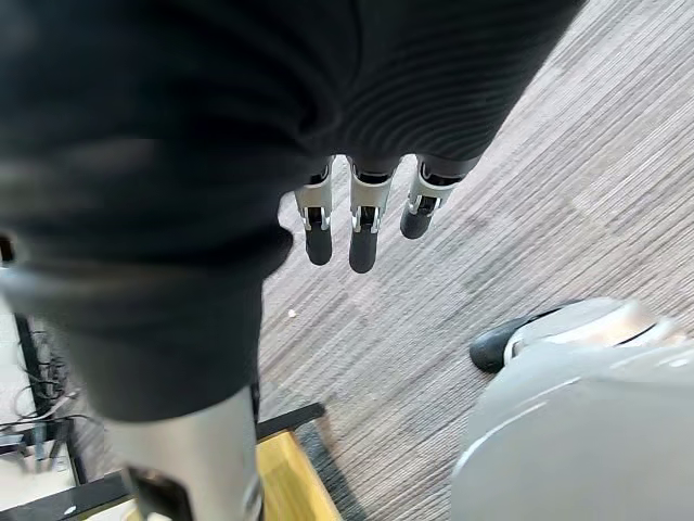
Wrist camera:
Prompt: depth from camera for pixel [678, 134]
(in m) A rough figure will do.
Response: 0.45 meters or so.

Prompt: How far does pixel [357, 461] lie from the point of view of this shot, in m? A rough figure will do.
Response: It's about 0.61 meters away.

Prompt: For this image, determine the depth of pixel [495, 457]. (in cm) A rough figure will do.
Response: The camera is 13 centimeters from pixel [495, 457].

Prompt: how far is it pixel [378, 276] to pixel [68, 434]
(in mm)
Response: Looks like 1088 millimeters.

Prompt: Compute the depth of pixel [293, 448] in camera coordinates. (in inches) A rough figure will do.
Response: Roughly 22 inches from the viewpoint.

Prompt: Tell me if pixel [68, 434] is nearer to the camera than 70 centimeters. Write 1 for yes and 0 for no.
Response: 0

